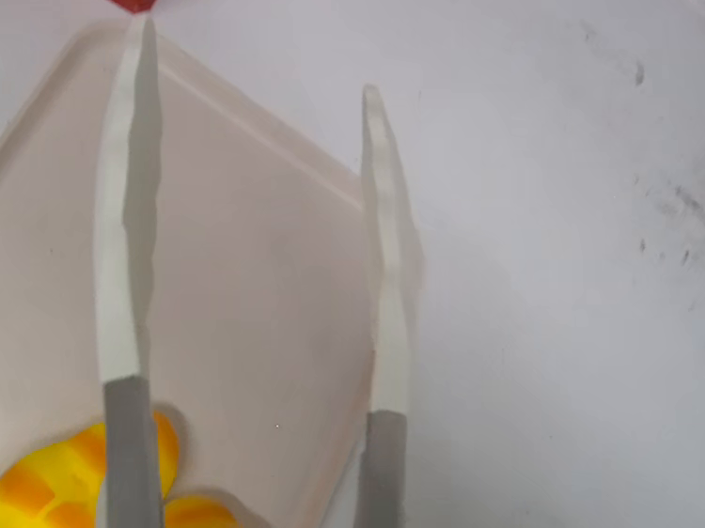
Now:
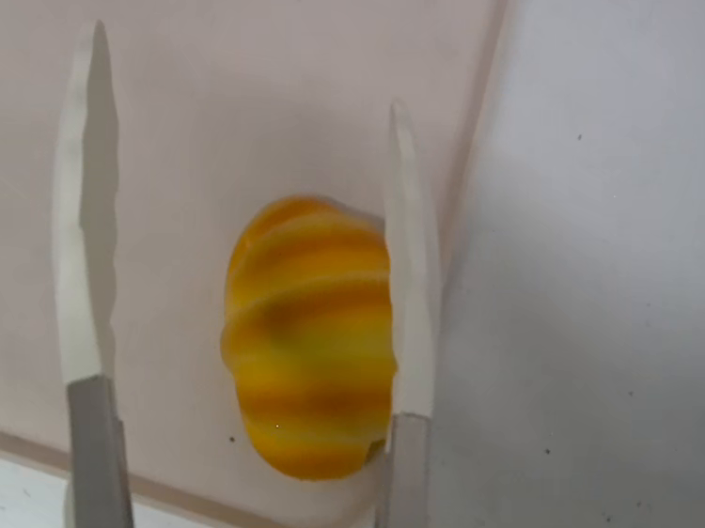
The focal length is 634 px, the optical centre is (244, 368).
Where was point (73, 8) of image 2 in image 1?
[47, 298]
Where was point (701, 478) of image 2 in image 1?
out of view
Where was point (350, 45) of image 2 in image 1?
[253, 383]
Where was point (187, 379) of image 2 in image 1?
out of view
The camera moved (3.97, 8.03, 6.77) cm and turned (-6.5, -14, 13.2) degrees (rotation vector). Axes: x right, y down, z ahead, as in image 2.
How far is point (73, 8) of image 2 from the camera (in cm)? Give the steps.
Same point in image 1: (47, 298)
Lens distortion: small, but non-square pixels can throw off triangulation
Depth ≈ 25.3 cm
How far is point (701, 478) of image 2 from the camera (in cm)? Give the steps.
Same point in image 1: out of view, so can't triangulate
Depth ≈ 24.3 cm
